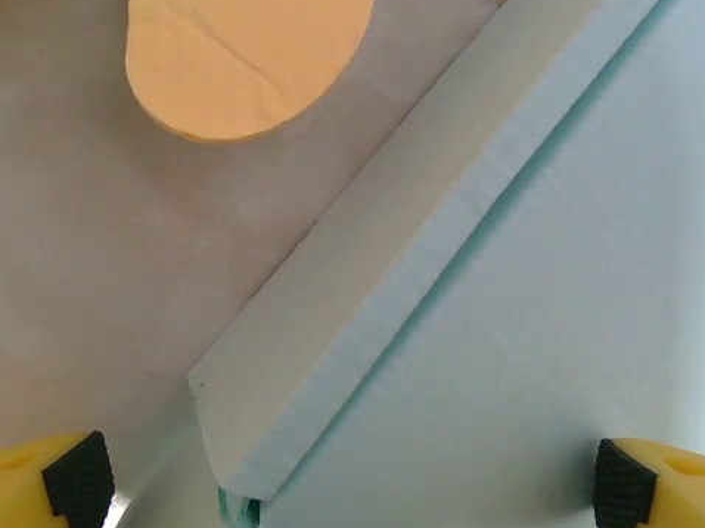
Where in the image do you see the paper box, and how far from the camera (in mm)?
[590,338], 89 mm

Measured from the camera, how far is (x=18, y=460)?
7.9 cm

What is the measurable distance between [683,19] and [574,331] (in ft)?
0.160

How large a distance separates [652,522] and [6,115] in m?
0.109

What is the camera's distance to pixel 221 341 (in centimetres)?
10.4

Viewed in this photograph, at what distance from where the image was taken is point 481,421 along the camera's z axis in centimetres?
8.4

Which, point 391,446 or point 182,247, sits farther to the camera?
point 182,247

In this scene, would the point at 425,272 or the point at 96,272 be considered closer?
the point at 425,272

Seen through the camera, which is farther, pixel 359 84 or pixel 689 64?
pixel 359 84

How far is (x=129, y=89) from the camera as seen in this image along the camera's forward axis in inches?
3.65

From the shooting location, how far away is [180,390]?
0.106m

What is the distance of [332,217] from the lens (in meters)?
0.104

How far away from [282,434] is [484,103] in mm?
55

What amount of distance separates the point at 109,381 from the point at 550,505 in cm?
7.6

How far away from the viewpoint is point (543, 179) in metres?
0.081

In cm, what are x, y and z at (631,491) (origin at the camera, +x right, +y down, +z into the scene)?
(3.9, 3.2, 8.2)

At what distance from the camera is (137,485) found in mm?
105

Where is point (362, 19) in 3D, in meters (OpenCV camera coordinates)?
(0.001, -0.037, 0.087)
